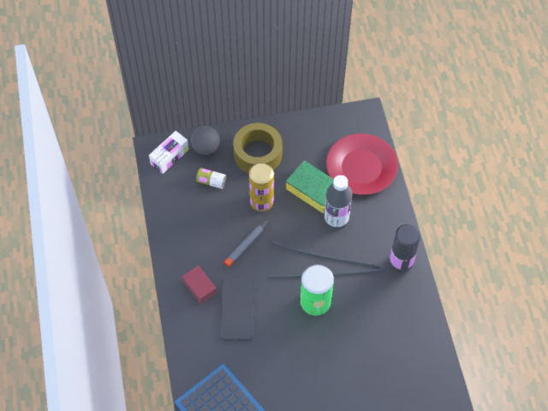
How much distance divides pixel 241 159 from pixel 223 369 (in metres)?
0.497

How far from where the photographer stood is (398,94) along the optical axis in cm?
361.8

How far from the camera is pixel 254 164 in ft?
7.310

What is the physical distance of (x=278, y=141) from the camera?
2357 millimetres

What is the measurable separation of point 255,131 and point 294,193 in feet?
0.580

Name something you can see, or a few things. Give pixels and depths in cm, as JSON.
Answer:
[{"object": "block", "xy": [199, 284], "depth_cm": 220.4}, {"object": "can", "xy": [316, 289], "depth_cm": 209.4}]

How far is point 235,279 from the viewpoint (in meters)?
2.230

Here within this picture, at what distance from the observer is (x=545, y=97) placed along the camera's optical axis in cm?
361.4

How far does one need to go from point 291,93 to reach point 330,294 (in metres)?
0.970

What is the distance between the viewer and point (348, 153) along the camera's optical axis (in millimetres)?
2393

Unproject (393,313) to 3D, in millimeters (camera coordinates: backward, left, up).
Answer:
(-2200, -257, -233)

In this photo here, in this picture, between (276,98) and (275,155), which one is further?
(276,98)

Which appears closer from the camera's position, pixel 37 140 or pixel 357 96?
pixel 37 140

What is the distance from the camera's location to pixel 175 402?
6.854 ft

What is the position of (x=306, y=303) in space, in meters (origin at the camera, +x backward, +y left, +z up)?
(-2.159, -0.068, -0.207)

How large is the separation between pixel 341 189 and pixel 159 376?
119.7cm

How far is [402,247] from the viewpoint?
214.6cm

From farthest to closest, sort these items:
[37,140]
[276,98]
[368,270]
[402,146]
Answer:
[402,146]
[276,98]
[368,270]
[37,140]
